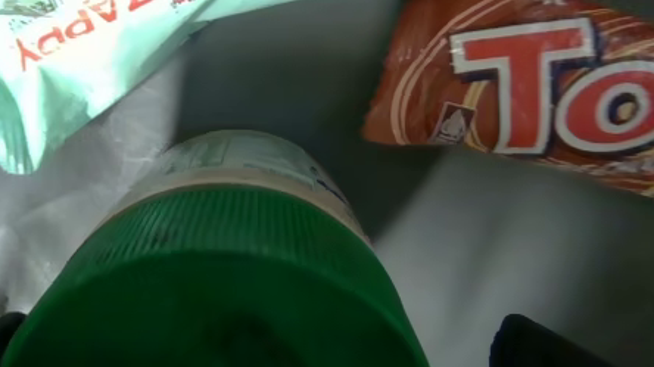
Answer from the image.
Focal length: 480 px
Quick one: lateral offset from the jaws to the green ribbed lid?
left 5 mm
how far away is the green ribbed lid from the camera in this shot
~64 mm
